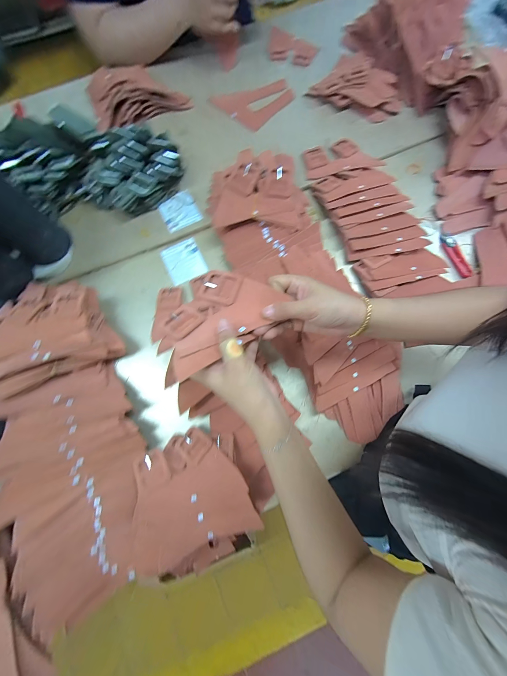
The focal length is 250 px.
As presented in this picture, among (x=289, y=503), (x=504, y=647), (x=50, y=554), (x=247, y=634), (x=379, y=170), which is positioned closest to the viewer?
(x=504, y=647)

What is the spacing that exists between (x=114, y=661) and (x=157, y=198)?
1551 millimetres

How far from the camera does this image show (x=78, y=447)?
0.366m

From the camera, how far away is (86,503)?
35.2 centimetres

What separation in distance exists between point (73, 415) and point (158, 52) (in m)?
0.846

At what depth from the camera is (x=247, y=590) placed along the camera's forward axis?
39.52 inches

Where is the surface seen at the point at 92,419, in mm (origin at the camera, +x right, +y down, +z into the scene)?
(-253, 128, 394)

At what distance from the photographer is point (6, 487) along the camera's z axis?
322 millimetres

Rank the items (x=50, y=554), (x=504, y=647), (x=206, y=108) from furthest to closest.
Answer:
(x=206, y=108) → (x=50, y=554) → (x=504, y=647)

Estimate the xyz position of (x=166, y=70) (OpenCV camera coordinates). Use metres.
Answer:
(-0.206, -0.637, 0.596)

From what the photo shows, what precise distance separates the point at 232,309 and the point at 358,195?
388 mm

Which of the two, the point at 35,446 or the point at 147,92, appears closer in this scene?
the point at 35,446

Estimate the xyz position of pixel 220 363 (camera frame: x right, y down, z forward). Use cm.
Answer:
(-3.6, 2.8, 27.4)

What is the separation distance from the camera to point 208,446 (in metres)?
0.395

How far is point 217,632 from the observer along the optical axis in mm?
938

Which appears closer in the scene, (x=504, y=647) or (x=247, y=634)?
(x=504, y=647)

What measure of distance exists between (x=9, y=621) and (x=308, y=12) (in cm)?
134.4

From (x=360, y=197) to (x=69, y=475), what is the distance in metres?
0.684

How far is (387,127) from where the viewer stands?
1.876 ft

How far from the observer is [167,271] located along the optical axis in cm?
51.2

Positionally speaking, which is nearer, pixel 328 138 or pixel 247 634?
pixel 328 138

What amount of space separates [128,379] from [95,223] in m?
0.343

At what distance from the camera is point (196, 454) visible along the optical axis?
1.280 feet
